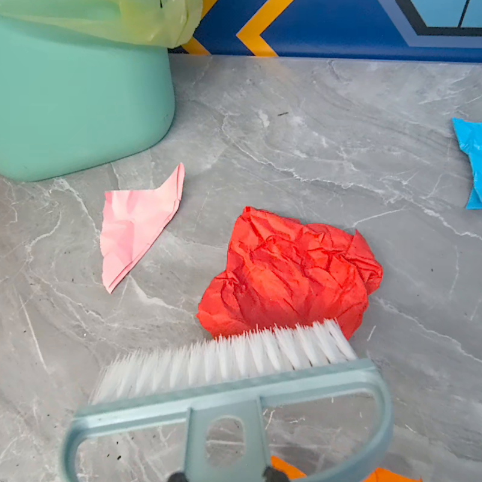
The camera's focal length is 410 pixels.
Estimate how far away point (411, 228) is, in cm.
30.2
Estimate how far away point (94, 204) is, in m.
0.35
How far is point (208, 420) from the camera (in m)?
0.11
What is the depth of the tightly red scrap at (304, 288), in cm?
25.0
